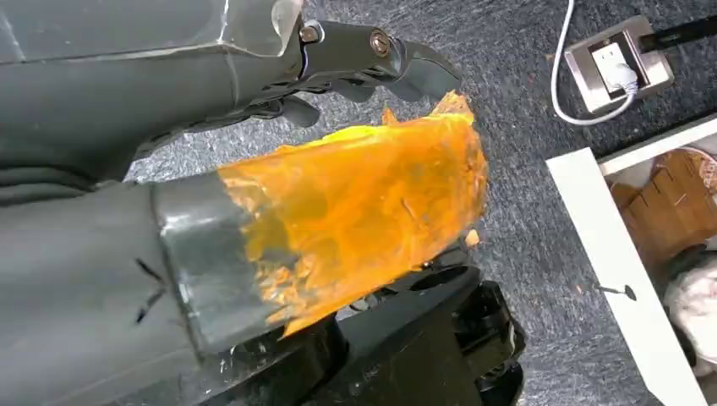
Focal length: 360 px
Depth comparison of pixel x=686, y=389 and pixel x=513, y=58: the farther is pixel x=513, y=58.
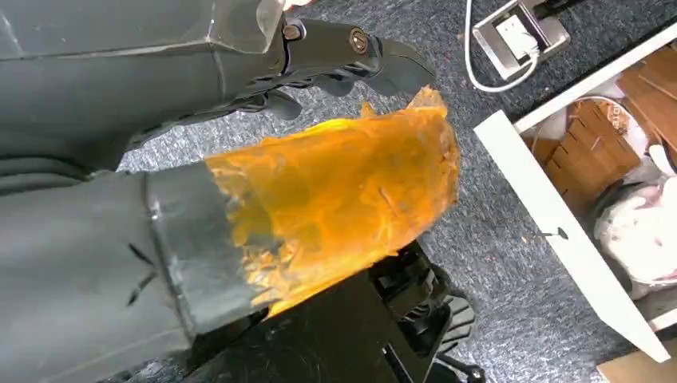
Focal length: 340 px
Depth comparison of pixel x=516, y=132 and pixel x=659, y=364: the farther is pixel x=659, y=364.
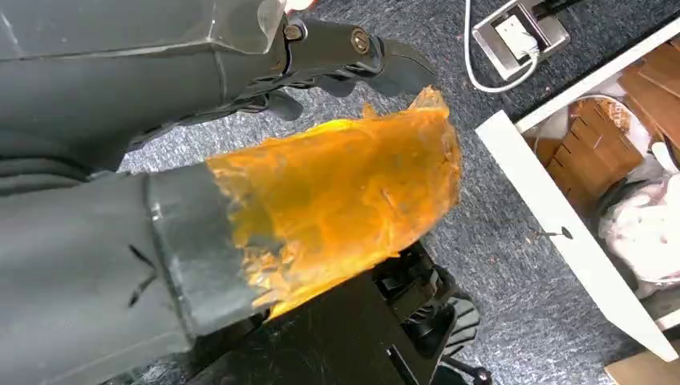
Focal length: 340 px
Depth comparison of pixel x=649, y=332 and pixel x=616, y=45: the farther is pixel x=616, y=45.
